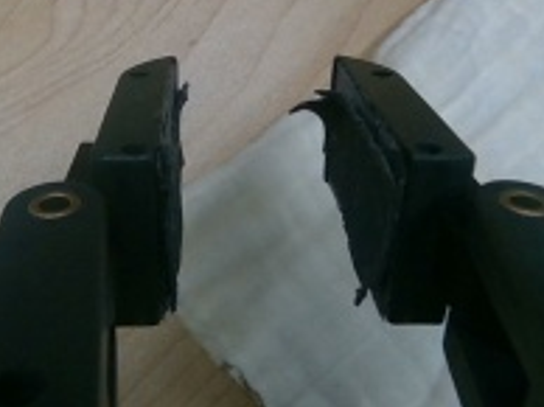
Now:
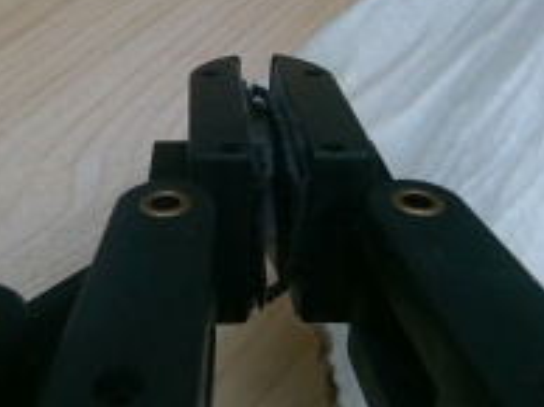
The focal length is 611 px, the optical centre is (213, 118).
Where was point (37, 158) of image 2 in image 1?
out of view
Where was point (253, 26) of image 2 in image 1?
out of view
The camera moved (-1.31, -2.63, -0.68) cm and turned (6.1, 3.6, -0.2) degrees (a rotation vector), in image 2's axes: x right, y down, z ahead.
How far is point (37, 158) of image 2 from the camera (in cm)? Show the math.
In image 1: out of view, so can't triangulate
Depth ≈ 16.5 cm
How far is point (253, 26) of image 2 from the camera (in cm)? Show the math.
In image 1: out of view, so can't triangulate
Depth ≈ 19.5 cm
